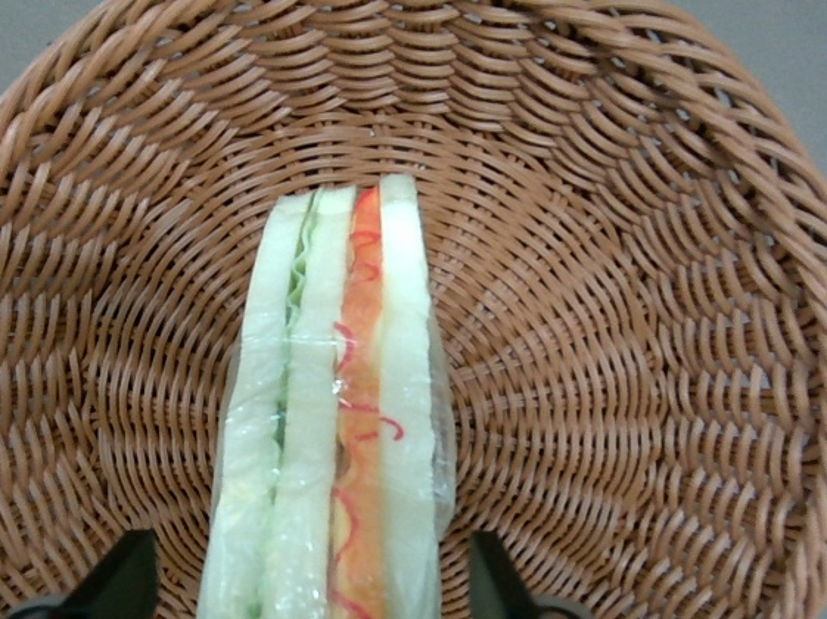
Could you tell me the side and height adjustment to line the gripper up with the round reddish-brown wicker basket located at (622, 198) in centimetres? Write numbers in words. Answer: Right: ten centimetres / up: ten centimetres.
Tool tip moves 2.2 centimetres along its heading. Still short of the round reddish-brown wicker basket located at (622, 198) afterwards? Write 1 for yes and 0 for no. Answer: 1
